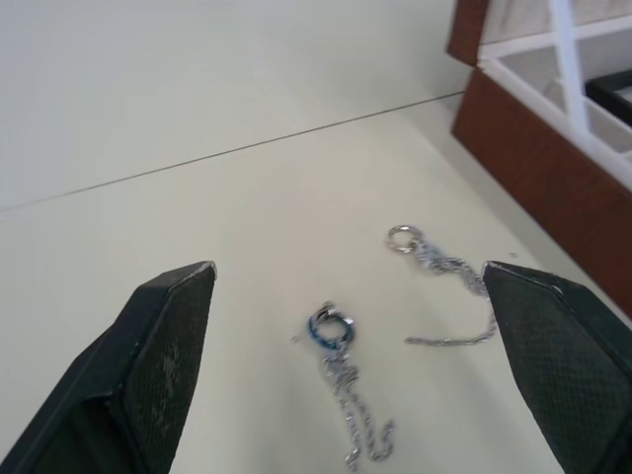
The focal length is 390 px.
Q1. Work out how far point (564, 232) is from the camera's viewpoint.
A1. In this image, the depth of point (564, 232) is roughly 20.9 cm.

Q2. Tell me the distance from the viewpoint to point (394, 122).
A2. The z-distance from the camera to point (394, 122) is 27.1 cm.

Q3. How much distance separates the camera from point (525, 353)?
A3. Point (525, 353) has a depth from the camera of 8.2 cm.

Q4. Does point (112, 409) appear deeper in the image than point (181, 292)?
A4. no

